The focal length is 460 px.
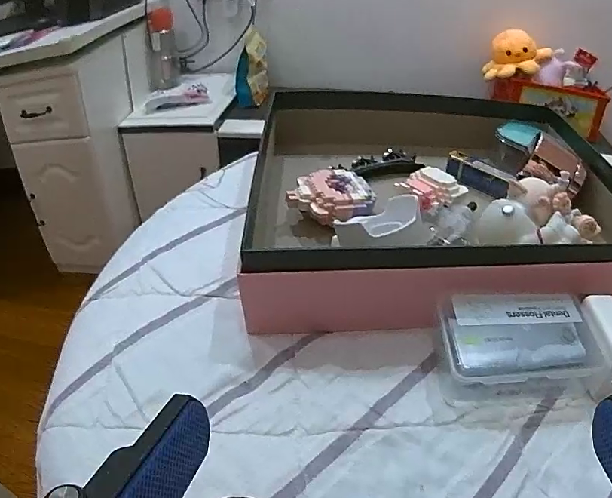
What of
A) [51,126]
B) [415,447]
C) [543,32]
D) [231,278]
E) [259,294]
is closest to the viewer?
[415,447]

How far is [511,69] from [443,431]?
121.3 centimetres

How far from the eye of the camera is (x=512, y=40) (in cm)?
112.8

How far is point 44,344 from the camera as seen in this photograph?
1.16 metres

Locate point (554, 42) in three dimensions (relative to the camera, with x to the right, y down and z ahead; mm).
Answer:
(763, -679, 1228)

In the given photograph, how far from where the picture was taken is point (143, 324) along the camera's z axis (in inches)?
10.56

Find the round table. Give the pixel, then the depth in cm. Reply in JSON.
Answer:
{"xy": [166, 296], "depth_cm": 28.8}

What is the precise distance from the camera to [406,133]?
42.6 cm

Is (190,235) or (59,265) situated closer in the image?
(190,235)

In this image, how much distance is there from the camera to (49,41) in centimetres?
94.0

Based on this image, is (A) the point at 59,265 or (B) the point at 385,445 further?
(A) the point at 59,265

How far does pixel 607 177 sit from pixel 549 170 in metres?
0.05

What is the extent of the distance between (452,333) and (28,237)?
5.706 feet

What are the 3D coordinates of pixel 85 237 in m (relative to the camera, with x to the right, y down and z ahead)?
(-0.668, -0.039, 1.287)

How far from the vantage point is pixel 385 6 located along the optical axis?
126.7 centimetres

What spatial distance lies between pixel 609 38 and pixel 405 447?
5.104 feet

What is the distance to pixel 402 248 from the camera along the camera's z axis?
0.762 feet

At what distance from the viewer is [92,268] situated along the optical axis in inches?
53.77
